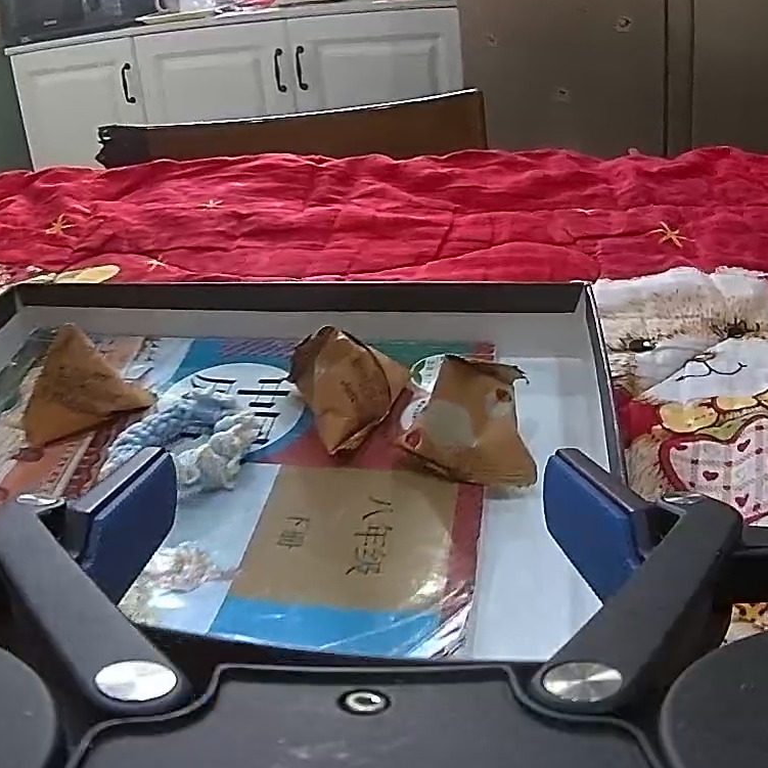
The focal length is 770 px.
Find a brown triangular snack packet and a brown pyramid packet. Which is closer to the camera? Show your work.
Brown triangular snack packet: pixel (466, 432), depth: about 27.4 cm
Brown pyramid packet: pixel (80, 390), depth: about 32.4 cm
Comparison: 27.4 < 32.4
Answer: brown triangular snack packet
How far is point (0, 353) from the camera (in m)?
0.390
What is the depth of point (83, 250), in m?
0.552
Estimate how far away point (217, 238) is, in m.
0.537
